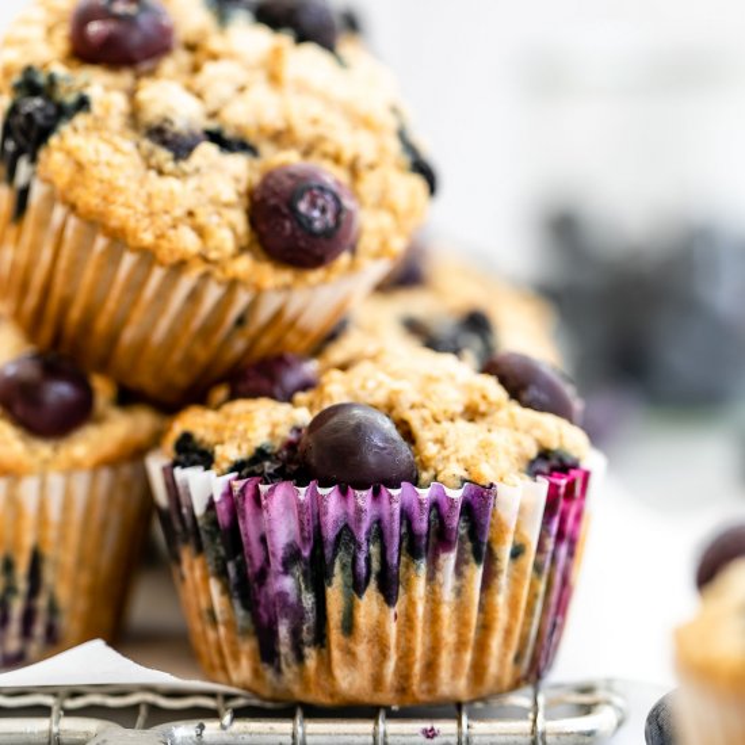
The blueberry @ (356, 449) has a depth from the camera of 251 millimeters.
Of the pair the muffin top @ (392, 396) and pixel (151, 562), the one farther out is pixel (151, 562).
The pleated muffin liner @ (371, 583) and the blueberry @ (356, 449) are 22 millimeters apart.
